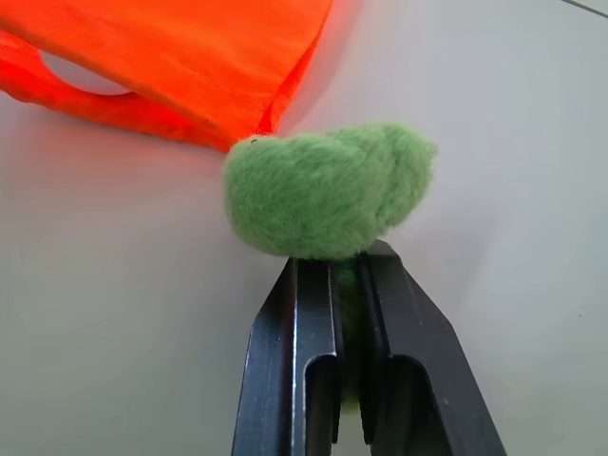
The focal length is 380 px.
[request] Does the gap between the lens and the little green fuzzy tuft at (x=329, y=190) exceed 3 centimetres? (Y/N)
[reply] Y
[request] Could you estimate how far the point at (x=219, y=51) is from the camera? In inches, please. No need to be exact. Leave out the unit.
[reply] 6
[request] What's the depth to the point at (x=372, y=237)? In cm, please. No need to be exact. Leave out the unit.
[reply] 7
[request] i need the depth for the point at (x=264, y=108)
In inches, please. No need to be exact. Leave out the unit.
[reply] 6
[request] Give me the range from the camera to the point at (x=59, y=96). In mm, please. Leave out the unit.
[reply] 146
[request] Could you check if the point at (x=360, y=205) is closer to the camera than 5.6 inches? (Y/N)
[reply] Y
